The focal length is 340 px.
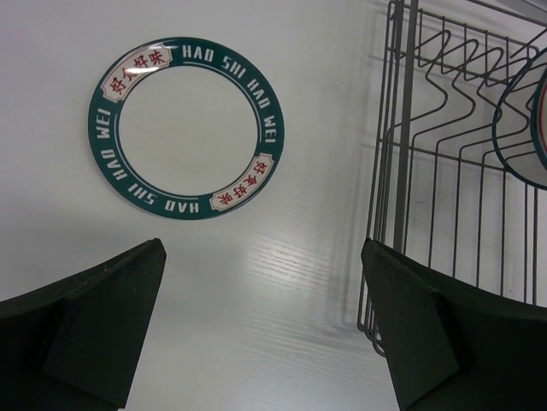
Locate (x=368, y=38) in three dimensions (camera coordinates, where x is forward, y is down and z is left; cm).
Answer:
(38.9, -19.6, -10.8)

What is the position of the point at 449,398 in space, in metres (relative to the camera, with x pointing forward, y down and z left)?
(0.079, 0.046, -0.042)

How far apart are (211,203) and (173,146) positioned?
66 millimetres

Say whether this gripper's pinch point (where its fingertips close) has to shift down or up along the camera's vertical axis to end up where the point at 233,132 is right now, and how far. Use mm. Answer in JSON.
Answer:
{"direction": "up", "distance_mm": 92}

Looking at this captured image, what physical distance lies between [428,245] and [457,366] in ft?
1.05

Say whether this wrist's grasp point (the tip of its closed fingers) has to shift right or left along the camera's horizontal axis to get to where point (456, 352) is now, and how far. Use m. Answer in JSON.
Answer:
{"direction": "right", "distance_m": 0.046}

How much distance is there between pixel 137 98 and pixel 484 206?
0.40 meters

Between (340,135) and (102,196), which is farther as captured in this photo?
(340,135)

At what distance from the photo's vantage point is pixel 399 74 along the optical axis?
390 mm

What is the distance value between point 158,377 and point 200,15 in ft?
1.16

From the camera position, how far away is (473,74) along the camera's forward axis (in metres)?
0.41

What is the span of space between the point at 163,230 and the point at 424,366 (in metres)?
0.26

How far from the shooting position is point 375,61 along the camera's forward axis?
0.39m

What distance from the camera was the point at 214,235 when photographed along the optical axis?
318 millimetres

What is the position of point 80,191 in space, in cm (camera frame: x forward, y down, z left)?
(29.9, -1.3, 17.6)

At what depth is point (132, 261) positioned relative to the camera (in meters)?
0.12

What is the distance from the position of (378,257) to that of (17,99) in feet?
1.12

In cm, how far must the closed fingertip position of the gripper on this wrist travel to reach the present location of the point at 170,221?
18.6

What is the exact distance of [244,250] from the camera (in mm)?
322

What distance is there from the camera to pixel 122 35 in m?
0.33

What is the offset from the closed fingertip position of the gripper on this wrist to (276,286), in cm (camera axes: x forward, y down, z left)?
(17.5, 5.9, -0.7)

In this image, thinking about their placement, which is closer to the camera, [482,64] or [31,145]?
[31,145]

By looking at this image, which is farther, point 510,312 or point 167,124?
point 167,124

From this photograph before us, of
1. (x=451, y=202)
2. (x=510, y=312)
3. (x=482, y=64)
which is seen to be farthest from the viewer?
(x=482, y=64)

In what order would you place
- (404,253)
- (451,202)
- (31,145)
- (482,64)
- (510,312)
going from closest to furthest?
(510,312)
(31,145)
(404,253)
(451,202)
(482,64)

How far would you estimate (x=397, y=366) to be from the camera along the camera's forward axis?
10.9cm

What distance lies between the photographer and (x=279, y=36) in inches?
14.30
